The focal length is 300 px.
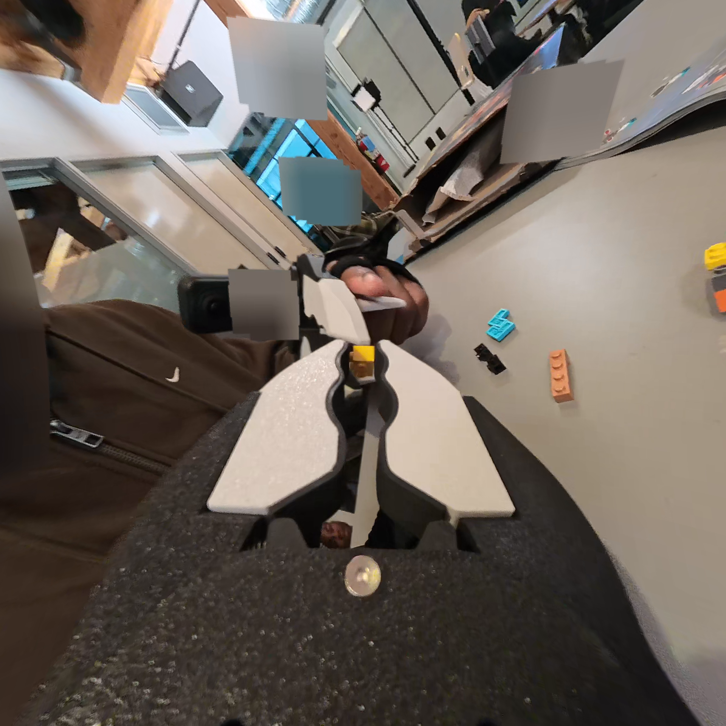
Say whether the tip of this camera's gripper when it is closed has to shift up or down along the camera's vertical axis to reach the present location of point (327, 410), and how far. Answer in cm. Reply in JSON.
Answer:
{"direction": "down", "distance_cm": 2.2}

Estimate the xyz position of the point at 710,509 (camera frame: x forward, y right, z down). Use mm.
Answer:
(98, 112, 47)

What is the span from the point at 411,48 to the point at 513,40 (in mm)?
2799

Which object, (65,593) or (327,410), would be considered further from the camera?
(65,593)

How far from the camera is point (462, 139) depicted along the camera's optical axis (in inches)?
17.09

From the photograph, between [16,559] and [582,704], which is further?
[16,559]

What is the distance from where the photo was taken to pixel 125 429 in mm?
260

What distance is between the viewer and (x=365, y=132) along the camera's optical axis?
4.815m

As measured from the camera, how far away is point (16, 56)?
2049 millimetres

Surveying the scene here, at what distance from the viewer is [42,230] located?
2421 mm

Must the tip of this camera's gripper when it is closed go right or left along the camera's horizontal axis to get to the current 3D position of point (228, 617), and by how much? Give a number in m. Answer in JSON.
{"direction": "left", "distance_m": 0.020}

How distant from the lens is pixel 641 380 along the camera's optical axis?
138mm

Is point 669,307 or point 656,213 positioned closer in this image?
point 669,307

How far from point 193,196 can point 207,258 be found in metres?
0.793

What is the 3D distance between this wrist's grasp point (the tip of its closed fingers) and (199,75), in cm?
485.0

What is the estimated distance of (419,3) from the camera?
4430 mm

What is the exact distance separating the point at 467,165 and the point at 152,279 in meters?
2.717

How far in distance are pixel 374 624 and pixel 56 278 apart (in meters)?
3.038

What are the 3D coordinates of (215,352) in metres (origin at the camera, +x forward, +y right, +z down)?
(0.361, -0.175, -0.012)

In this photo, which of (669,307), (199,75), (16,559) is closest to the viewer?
(669,307)

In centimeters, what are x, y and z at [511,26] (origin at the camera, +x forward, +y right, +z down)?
(297.3, 144.9, -328.3)

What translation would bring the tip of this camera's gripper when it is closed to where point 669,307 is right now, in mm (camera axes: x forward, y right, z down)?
(5, 151, -19)

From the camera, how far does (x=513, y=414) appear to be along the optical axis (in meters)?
0.176

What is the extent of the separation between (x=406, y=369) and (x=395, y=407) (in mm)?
21

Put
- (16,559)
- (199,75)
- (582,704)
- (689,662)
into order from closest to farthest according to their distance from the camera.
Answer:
(582,704) → (689,662) → (16,559) → (199,75)

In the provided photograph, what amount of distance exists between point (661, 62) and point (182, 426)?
1.997 ft

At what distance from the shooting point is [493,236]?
34.8cm
